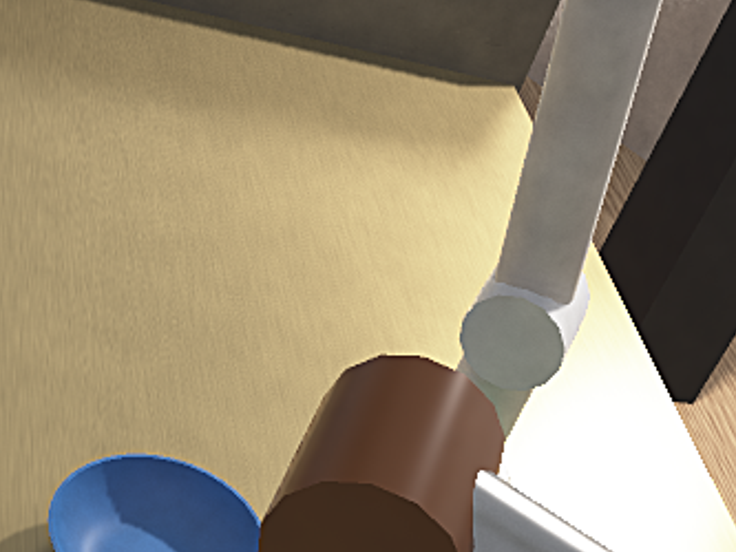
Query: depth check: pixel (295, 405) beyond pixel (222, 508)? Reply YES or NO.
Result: YES
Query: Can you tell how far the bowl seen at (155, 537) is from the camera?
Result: around 103 cm
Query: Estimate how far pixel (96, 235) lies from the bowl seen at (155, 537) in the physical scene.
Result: around 37 cm
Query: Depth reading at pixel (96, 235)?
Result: around 131 cm
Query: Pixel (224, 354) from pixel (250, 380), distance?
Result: around 4 cm
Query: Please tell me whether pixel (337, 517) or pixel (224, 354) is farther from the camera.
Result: pixel (224, 354)
